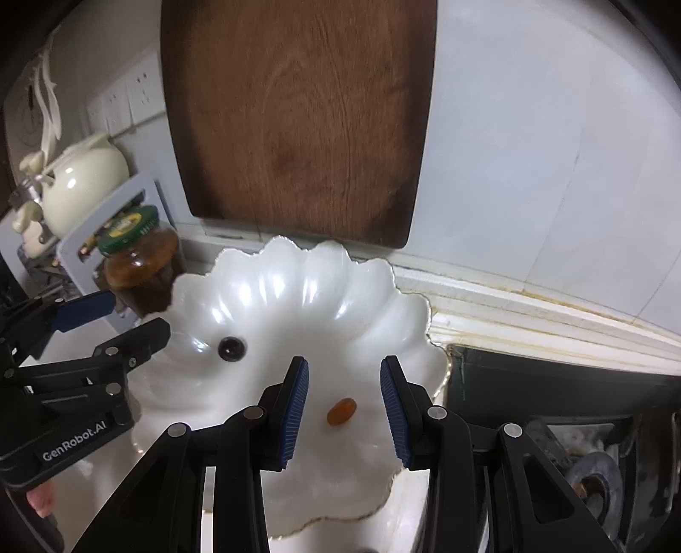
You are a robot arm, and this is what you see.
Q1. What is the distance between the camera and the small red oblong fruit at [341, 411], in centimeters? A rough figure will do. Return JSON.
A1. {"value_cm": 21}

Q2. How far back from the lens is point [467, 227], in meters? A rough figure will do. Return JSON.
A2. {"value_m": 0.24}

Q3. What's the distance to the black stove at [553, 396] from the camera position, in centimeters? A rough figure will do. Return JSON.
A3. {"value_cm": 21}

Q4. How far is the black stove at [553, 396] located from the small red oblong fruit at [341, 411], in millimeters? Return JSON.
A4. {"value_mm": 242}

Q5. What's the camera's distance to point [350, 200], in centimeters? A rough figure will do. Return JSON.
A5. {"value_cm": 22}

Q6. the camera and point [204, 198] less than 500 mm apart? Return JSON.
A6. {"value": true}

